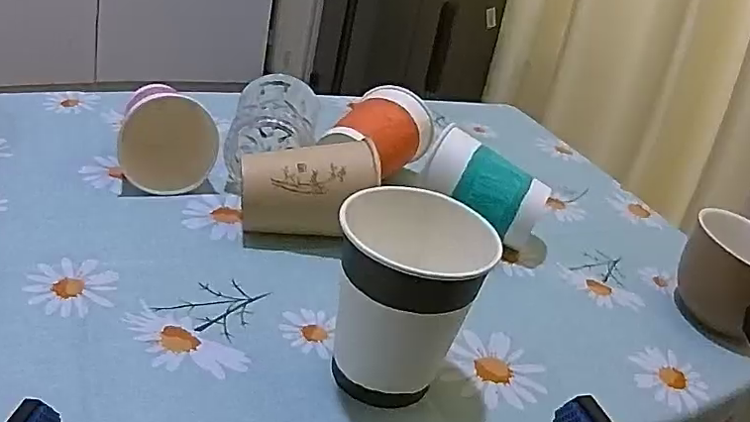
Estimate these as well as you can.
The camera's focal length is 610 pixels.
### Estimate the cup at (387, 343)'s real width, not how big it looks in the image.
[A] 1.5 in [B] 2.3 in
[B] 2.3 in

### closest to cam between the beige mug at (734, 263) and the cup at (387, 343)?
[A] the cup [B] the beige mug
[A] the cup

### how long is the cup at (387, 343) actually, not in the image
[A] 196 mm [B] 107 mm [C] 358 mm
[B] 107 mm

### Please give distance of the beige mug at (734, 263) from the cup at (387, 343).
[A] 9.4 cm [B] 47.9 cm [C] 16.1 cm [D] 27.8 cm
[D] 27.8 cm

